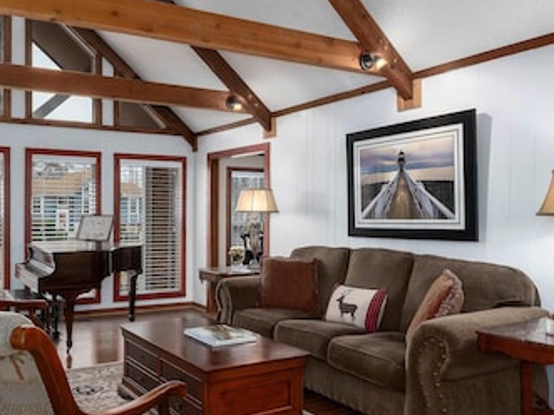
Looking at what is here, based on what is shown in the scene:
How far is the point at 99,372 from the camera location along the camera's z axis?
4.19m

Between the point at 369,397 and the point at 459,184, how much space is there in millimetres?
1803

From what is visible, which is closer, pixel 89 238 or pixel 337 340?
pixel 337 340

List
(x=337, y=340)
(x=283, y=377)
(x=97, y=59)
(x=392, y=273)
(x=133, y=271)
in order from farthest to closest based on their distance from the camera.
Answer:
(x=97, y=59)
(x=133, y=271)
(x=392, y=273)
(x=337, y=340)
(x=283, y=377)

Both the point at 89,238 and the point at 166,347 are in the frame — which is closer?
the point at 166,347

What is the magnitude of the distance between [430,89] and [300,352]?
2597mm

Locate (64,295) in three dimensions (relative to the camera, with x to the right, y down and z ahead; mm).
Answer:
(-1976, 821, 4695)

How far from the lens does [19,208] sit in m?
6.19

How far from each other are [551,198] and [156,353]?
2.41m

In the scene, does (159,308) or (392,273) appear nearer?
(392,273)

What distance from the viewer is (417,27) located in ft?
14.5

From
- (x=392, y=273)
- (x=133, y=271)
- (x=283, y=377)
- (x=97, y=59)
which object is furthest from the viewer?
(x=97, y=59)

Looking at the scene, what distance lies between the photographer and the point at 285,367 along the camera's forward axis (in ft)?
10.1

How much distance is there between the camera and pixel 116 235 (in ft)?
22.8

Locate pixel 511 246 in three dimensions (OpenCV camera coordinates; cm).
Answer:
(162, 28, 410)

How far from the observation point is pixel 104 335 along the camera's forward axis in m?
5.54

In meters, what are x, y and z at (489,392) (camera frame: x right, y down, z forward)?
(1.19, 1.06, 3.26)

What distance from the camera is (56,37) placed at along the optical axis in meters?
6.50

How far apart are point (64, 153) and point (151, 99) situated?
1.72 meters

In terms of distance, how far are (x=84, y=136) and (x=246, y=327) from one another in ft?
12.2

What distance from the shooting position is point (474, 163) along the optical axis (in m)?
4.26

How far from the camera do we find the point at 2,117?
6084 millimetres

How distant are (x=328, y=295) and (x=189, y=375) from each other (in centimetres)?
209
